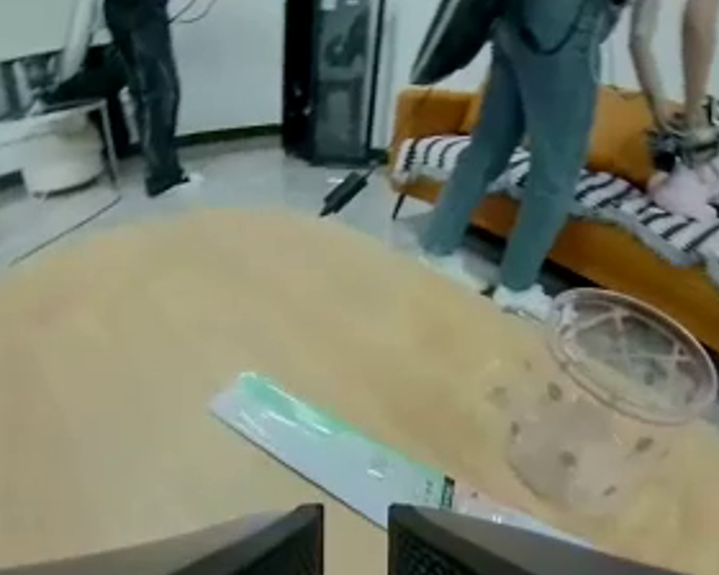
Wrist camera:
1. I'd like the distance from the camera to the wrapper at 329,437. Give it in millimetres. No need to be exact. Use a full sentence.
From the lens, the wrapper at 329,437 is about 210 mm away.
